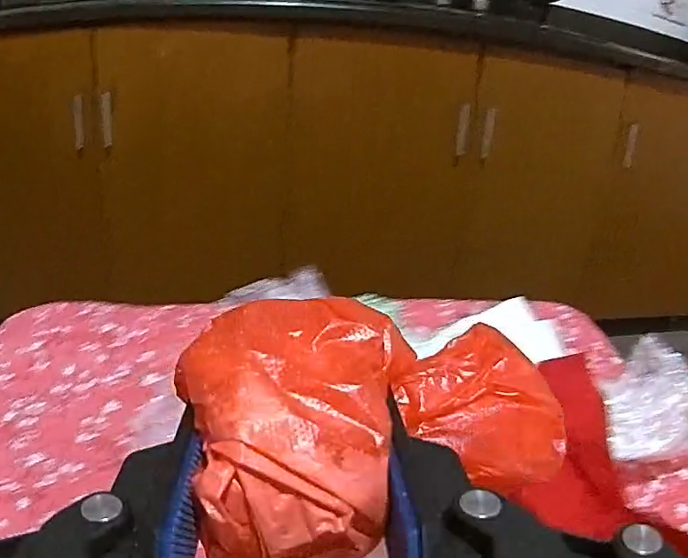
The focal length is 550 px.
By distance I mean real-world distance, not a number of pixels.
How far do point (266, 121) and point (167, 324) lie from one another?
2.238ft

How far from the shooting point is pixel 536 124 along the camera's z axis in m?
1.108

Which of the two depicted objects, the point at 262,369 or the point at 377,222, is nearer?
the point at 262,369

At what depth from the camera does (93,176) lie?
101.6cm

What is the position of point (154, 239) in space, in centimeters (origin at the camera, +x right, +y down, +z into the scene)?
(-39.7, -8.3, 109.9)

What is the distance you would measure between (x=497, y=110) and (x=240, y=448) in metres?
1.116

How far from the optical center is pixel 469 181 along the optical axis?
1146 millimetres

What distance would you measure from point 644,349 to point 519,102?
2.752ft

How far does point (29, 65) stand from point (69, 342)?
791 mm

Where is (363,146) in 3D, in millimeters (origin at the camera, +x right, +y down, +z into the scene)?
(41, -265, 1079)

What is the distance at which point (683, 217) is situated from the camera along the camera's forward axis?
128.0 centimetres

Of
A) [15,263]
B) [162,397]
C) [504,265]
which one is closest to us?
[162,397]

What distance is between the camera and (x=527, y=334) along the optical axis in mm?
342

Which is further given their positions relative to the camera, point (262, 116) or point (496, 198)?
point (496, 198)

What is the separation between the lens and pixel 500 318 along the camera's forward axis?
370 millimetres

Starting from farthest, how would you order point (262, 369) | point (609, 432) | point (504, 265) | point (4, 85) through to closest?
1. point (504, 265)
2. point (4, 85)
3. point (609, 432)
4. point (262, 369)

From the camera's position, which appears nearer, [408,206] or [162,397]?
[162,397]

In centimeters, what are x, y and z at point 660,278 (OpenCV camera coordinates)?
(89.7, 0.3, 136.0)

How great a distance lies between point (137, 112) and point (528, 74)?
31.75 inches

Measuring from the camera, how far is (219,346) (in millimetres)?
116

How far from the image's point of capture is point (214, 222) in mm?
1103

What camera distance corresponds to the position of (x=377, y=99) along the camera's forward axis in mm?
1040

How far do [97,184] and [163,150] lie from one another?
0.161 m
